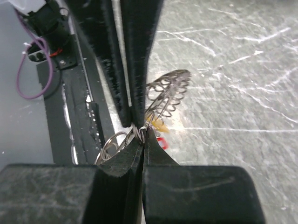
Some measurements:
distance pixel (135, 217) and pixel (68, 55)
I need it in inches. Roughly 21.3 inches
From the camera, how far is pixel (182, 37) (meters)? Roughly 0.514 meters
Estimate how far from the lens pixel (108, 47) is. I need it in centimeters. Roughly 6.7 centimeters
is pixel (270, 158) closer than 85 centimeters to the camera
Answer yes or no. Yes
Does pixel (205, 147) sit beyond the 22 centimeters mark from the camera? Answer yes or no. Yes
